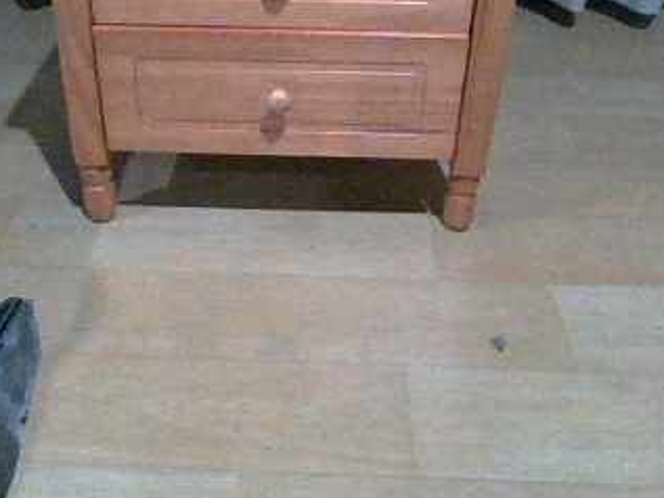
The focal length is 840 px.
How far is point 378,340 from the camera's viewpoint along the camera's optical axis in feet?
2.667

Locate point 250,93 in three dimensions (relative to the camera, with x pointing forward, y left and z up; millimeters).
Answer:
(815, 81, 155)

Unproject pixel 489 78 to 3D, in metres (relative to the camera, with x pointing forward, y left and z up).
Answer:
(0.807, -0.152, 0.166)

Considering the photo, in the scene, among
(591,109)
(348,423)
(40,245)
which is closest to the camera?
(348,423)

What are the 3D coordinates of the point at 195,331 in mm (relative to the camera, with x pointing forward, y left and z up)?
(810, 131, -78)

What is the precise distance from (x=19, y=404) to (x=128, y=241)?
838 mm

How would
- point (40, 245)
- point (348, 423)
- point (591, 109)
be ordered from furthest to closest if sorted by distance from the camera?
point (591, 109) > point (40, 245) > point (348, 423)

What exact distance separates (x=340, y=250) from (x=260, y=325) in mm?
146

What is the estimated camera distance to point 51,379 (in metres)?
0.751

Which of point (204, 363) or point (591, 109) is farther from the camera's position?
point (591, 109)

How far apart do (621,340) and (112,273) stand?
51.1 cm

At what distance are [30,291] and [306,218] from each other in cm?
31.2

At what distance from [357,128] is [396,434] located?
30.0 centimetres

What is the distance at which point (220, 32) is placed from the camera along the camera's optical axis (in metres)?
0.776

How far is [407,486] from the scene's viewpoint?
68.2 centimetres

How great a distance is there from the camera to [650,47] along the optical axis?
1379 millimetres

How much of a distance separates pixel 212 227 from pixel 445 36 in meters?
0.338

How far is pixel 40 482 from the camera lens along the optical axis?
666 millimetres

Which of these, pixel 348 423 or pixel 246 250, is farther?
pixel 246 250

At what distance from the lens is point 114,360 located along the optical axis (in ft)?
2.531

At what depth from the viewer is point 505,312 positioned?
0.850 m

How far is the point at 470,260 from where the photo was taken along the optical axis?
0.914 metres

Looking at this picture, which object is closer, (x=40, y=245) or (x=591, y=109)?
(x=40, y=245)
